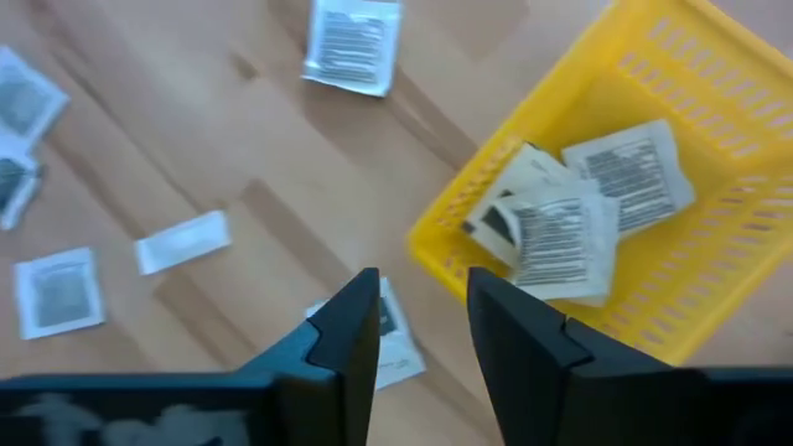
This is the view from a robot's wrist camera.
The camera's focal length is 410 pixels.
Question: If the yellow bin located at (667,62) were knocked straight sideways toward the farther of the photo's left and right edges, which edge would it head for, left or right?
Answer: Left.

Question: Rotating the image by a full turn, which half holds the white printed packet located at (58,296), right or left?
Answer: Left.

